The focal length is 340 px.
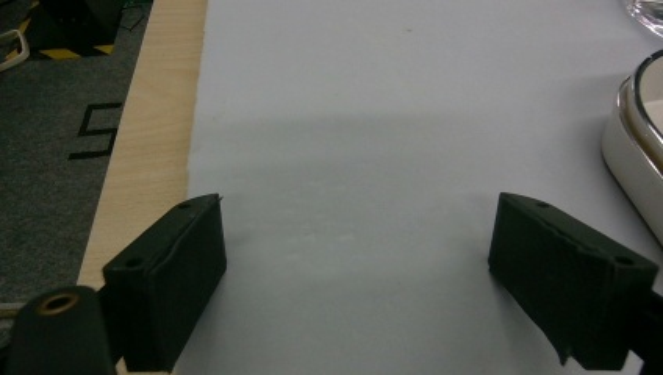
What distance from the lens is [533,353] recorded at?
86 mm

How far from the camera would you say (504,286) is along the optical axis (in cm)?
9.3

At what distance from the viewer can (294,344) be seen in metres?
0.08

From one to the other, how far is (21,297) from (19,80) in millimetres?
723

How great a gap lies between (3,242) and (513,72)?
1.08 meters

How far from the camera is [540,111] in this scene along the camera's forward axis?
13.1 centimetres

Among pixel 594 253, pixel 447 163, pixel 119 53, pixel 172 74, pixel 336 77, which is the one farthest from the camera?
pixel 119 53

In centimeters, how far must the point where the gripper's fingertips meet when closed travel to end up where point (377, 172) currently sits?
1.5

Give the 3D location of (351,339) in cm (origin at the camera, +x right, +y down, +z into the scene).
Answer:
(0.5, 4.2, 9.3)

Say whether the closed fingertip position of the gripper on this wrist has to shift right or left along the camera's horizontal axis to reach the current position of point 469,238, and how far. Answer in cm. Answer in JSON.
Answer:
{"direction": "right", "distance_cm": 3.4}

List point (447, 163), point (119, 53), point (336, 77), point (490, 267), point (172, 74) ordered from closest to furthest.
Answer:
point (490, 267), point (447, 163), point (336, 77), point (172, 74), point (119, 53)

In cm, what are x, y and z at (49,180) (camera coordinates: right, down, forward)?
(-73.4, -1.9, 87.4)

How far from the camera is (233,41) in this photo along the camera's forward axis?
0.509 feet

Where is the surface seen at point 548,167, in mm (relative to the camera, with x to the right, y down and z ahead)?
(76, -7, 118)

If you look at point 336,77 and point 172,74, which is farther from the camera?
point 172,74

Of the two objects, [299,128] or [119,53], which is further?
[119,53]

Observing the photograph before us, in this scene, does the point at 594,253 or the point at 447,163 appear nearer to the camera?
the point at 594,253

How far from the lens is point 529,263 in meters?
0.08

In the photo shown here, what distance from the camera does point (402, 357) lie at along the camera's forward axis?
90 millimetres

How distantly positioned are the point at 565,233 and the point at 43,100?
1338mm

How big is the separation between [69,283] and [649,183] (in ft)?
3.12

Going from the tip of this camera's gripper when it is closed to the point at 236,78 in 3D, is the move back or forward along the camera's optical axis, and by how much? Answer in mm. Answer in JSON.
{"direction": "forward", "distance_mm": 30}

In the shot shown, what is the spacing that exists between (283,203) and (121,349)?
0.06 metres

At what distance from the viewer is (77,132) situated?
95.1 cm

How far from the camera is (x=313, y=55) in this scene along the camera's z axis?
0.15m

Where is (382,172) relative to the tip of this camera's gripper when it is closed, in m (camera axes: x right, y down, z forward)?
(0.008, -0.013, 0.005)

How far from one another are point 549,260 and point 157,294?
0.254ft
